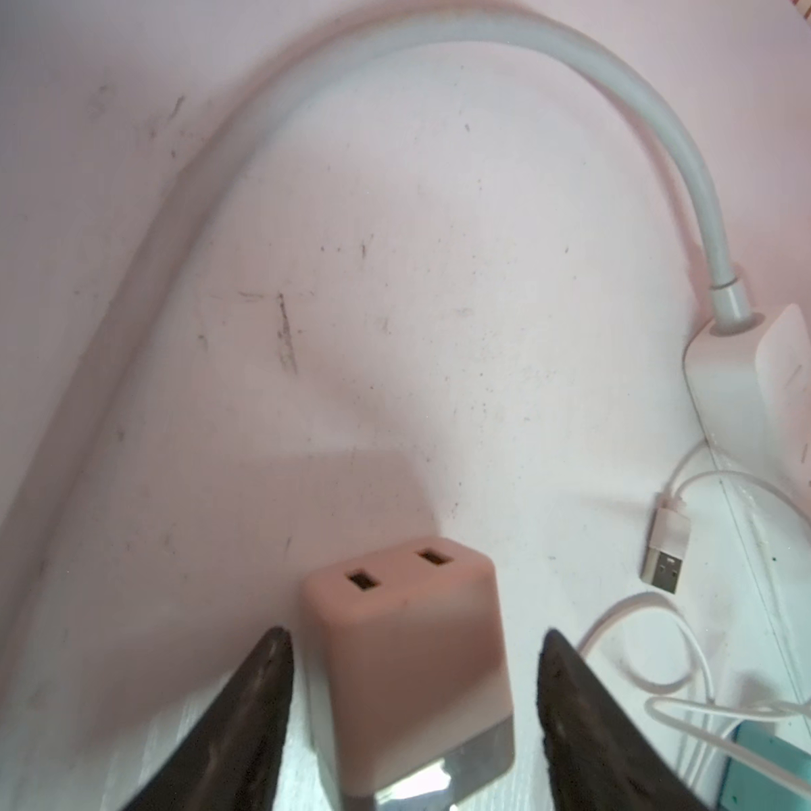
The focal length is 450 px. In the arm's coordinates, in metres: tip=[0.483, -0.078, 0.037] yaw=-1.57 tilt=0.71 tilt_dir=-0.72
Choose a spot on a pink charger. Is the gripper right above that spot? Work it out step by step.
Pink charger: pixel (405, 673)
Where the gripper would land: (410, 654)
Offset right in the image: about -0.003 m
Offset up in the image: about -0.001 m
Image right, in the arm's axes = (cos(yaw), sin(yaw)) = (cos(-1.57), sin(-1.57)) = (0.001, -1.000)
Image up, in the arm's axes = (-sin(yaw), cos(yaw)) = (1.000, 0.001)
Move = offset right * image right + offset up * image up = -0.003 * (0.001, -1.000) + (-0.001) * (1.000, 0.001) = (-0.001, 0.003) m
New position = tip + move = (0.483, -0.078) + (-0.001, 0.003) = (0.482, -0.075) m
Length of the move = sqrt((-0.001)^2 + 0.003^2) = 0.003 m
Lined up (within 0.02 m)? 0.003 < 0.02, so yes
